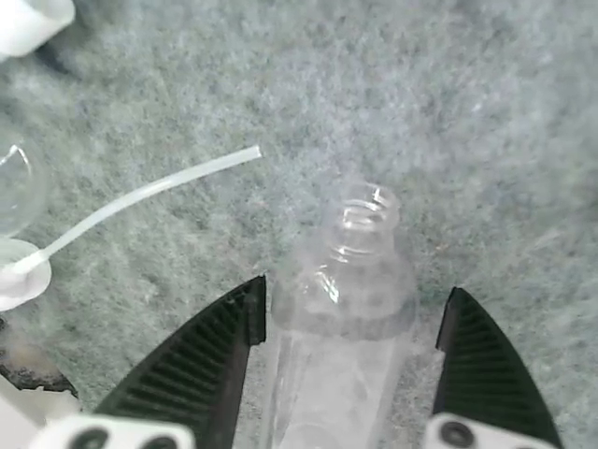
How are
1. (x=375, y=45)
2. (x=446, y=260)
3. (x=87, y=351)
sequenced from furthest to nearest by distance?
(x=87, y=351) → (x=446, y=260) → (x=375, y=45)

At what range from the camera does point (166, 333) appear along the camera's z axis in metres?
0.167

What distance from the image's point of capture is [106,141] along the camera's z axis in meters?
0.133

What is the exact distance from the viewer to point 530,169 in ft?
0.398

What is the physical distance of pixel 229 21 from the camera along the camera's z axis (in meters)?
0.114

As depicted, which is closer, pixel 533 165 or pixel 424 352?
pixel 533 165

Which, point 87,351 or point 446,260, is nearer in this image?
point 446,260

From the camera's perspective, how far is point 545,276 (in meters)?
0.135

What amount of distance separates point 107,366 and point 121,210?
0.249ft

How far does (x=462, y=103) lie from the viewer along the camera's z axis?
11.5cm

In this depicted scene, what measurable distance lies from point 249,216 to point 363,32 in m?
0.065

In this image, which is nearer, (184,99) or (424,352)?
(184,99)

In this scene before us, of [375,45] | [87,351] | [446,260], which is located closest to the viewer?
[375,45]

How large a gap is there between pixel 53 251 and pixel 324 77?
11.5cm

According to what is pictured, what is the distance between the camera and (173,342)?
10.1 cm

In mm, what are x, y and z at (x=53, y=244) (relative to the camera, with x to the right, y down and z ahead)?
(-91, 7, 152)

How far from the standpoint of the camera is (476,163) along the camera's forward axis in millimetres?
122

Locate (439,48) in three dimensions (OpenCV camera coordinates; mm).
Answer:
(34, -46, 110)

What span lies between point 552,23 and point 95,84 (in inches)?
4.96

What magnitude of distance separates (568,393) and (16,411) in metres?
0.215

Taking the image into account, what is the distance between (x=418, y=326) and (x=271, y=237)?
0.199 ft

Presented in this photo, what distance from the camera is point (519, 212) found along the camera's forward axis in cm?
12.7

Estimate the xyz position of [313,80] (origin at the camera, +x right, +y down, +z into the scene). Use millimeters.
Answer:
(1, -40, 117)
